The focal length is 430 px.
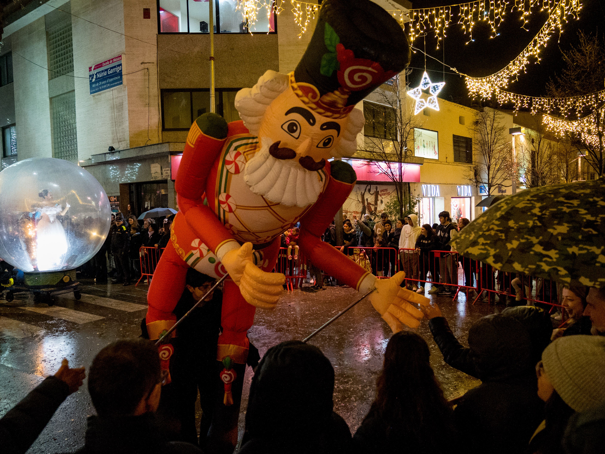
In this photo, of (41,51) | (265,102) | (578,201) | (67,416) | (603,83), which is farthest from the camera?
(41,51)

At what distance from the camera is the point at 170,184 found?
14272 millimetres

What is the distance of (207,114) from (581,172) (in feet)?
89.8

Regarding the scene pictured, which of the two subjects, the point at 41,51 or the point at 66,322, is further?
the point at 41,51

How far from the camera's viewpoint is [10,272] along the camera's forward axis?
32.3 feet

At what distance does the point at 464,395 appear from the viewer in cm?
198

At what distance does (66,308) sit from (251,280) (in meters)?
7.64

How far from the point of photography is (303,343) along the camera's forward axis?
1.67 metres

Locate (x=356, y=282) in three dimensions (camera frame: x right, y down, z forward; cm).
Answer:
(34, 35, 274)

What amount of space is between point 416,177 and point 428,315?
17.4 metres

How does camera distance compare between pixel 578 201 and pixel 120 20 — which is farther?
pixel 120 20

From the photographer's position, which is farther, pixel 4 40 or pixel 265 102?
pixel 4 40

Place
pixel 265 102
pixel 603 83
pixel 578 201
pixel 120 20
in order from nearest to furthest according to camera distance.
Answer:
pixel 578 201
pixel 265 102
pixel 603 83
pixel 120 20

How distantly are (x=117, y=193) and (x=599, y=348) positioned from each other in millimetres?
16620

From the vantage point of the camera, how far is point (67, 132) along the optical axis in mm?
16926

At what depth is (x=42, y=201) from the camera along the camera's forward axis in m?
6.89

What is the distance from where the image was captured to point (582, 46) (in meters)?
10.8

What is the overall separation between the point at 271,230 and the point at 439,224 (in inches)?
351

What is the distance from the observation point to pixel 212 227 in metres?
2.52

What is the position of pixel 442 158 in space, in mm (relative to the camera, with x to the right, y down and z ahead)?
(7094, -3472, 22114)

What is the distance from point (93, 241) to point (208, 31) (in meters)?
10.5

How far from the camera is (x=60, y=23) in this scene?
16.7 m

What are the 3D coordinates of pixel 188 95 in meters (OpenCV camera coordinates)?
(-3.99, -4.59, 14.93)
